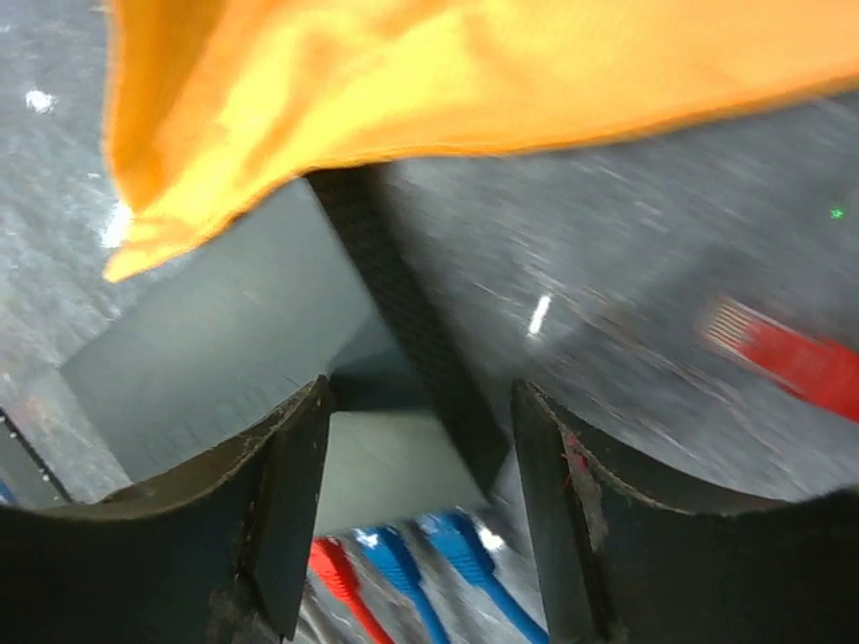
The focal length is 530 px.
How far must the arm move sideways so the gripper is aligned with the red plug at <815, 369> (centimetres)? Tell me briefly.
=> Estimate: 8.8 centimetres to the right.
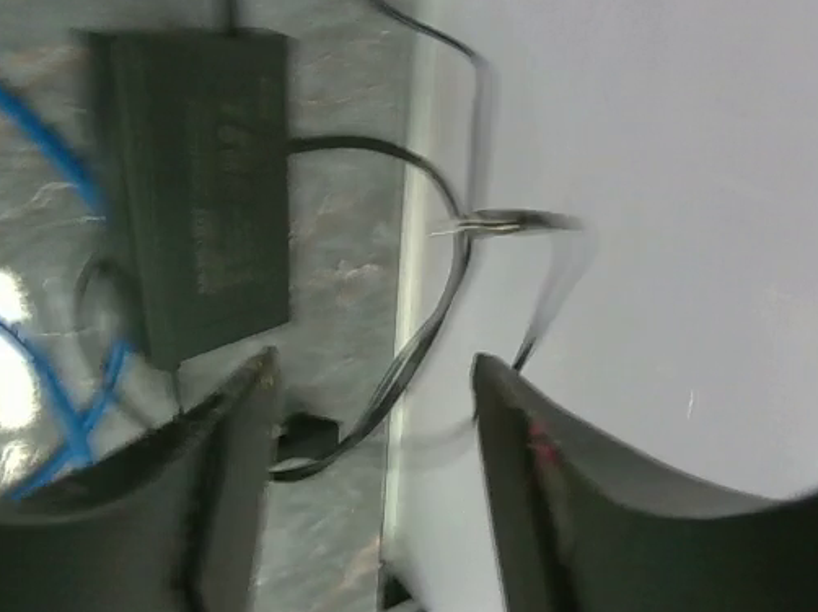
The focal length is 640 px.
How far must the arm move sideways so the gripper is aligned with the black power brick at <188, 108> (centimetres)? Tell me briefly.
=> Estimate: 6.5 centimetres to the left.
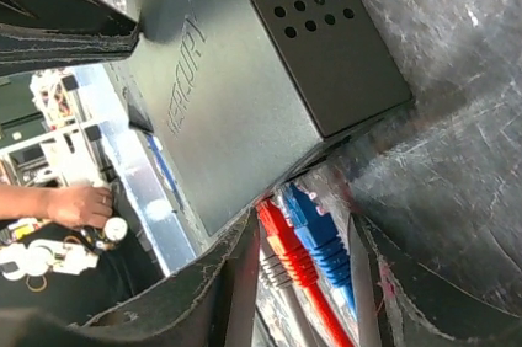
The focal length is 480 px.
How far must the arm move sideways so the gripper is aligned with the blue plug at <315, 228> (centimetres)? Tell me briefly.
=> Estimate: 0.3 centimetres to the right.
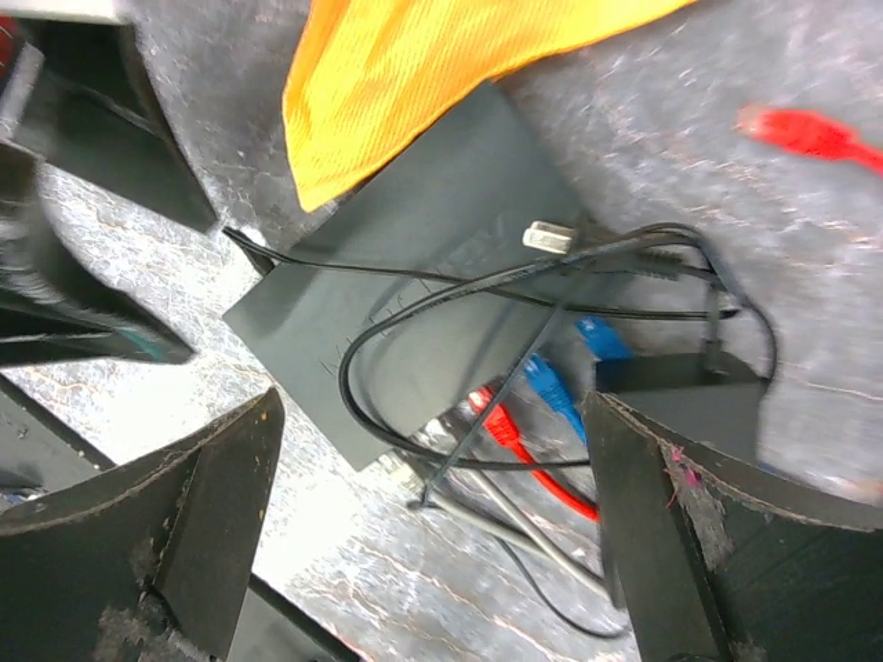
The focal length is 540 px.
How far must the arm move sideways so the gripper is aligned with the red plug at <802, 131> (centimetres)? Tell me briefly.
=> Estimate: 14.7 centimetres to the right.
